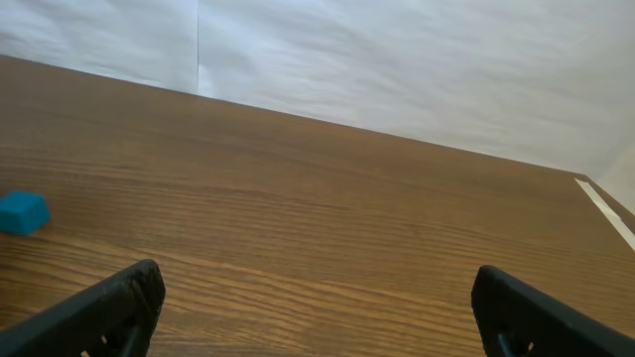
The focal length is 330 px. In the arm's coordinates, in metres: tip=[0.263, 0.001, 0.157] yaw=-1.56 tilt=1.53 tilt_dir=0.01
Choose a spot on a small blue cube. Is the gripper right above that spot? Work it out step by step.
Small blue cube: at (25, 214)
Going straight down, the gripper lands: below the image
Offset right in the image ≈ -0.234 m
Offset up in the image ≈ 0.150 m
Image right, in the arm's axes = (cos(yaw), sin(yaw)) = (cos(-1.56), sin(-1.56)) = (0.011, -1.000)
Image up, in the arm's axes = (-sin(yaw), cos(yaw)) = (1.000, 0.011)
Move = offset right × image right + offset up × image up = -0.234 × (0.011, -1.000) + 0.150 × (1.000, 0.011) = (0.147, 0.236) m
New position = tip + move = (0.263, 0.001) + (0.147, 0.236) = (0.410, 0.237) m
Distance to move = √(0.147² + 0.236²) = 0.278 m
Lined up (within 0.02 m)? 0.278 ≥ 0.02, so no
